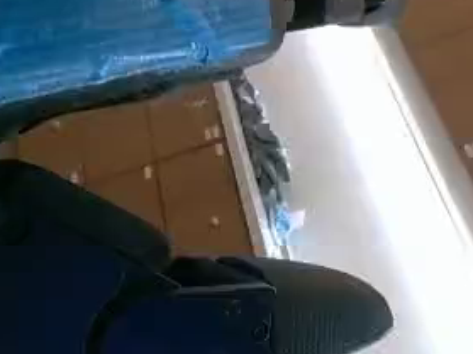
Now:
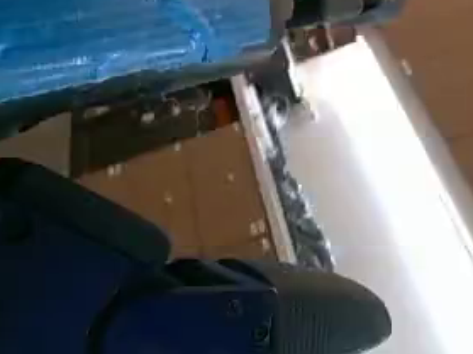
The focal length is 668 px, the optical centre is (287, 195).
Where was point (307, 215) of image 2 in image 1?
[264, 122]
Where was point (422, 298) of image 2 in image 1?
[378, 207]
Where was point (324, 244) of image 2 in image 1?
[280, 151]
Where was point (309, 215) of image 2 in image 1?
[265, 122]
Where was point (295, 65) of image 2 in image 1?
out of view
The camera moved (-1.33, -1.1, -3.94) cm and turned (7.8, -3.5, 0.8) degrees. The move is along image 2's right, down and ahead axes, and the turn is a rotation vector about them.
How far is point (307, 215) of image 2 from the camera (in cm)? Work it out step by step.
Match in image 1: (264, 122)
Lens distortion: small
Corrected for the turn = (264, 122) rotated by (-7.8, 3.5, -0.8) degrees = (305, 213)
Shift in x = 305 - 307 = -2 px, too small to triangulate
Depth ≈ 281.0 cm
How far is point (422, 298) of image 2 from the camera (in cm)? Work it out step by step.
Match in image 1: (378, 207)
Lens distortion: small
Corrected for the turn = (378, 207) rotated by (-7.8, 3.5, -0.8) degrees = (422, 298)
Shift in x = 422 - 422 = 0 px, too small to triangulate
Depth ≈ 246.8 cm
